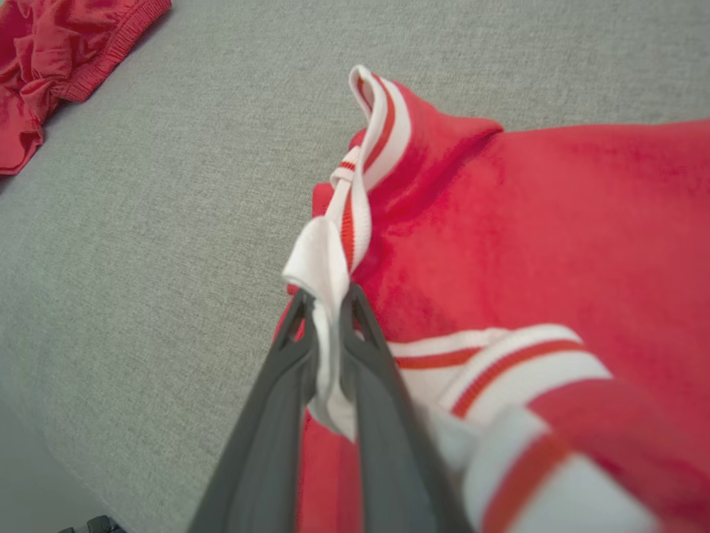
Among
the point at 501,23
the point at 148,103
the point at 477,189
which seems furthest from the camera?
the point at 148,103

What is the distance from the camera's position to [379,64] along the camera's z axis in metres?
0.203

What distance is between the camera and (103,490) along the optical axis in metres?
0.169

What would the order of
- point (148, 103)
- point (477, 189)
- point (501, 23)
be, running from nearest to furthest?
point (477, 189)
point (501, 23)
point (148, 103)

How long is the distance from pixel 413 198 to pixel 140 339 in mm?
169

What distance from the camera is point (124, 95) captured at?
0.946 ft

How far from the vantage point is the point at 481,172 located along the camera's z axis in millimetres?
152

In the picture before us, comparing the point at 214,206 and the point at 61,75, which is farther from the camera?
the point at 61,75

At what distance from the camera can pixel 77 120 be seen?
0.977 feet

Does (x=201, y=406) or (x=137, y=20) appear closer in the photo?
(x=201, y=406)

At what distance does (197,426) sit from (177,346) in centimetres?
4.6

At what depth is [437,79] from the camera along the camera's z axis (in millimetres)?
185

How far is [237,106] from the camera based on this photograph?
233 mm

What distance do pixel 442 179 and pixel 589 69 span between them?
0.084 m

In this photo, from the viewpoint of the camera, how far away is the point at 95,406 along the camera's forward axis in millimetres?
186

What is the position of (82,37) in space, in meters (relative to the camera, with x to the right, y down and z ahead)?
(-0.235, -0.199, 0.281)

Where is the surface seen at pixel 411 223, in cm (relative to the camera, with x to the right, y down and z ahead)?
(2.2, -1.7, 15.0)

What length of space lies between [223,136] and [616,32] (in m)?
0.212

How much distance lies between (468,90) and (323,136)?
0.075 metres

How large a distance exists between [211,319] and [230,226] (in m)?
0.054

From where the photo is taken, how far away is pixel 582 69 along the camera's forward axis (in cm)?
16.5

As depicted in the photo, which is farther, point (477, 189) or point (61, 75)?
point (61, 75)

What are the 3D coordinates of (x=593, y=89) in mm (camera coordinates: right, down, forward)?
(99, -74, 160)
